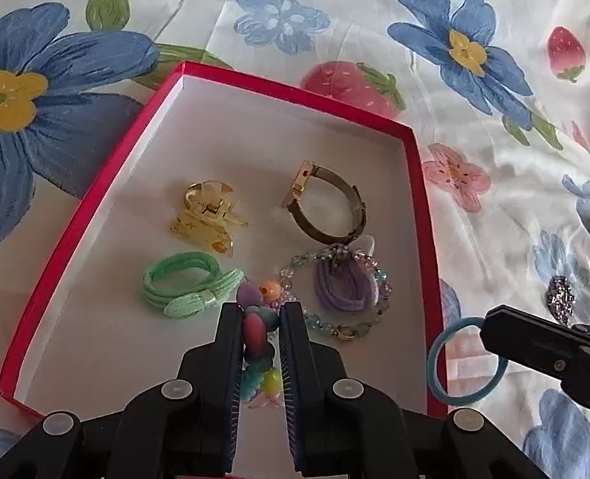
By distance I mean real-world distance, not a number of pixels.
What is the Euclidean distance between point x=271, y=232 and point x=455, y=129? Round it. Write numbers in words.
Twenty-six centimetres
Point x=9, y=397 closer than 27 centimetres to the lens?
Yes
Find the distance between point x=455, y=129 and the camera. Round it. Write numbers in words.
Thirty-nine centimetres
Estimate the distance from the camera to point x=299, y=358. Round it. Write numbers in words.
Nine centimetres
How much distance separates the camera from point x=271, y=232? Round it. Write numbers in words.
Twenty-five centimetres
Where along the depth axis is point x=134, y=326, counting from the camera? Round it. Write numbers in words.
Nineteen centimetres
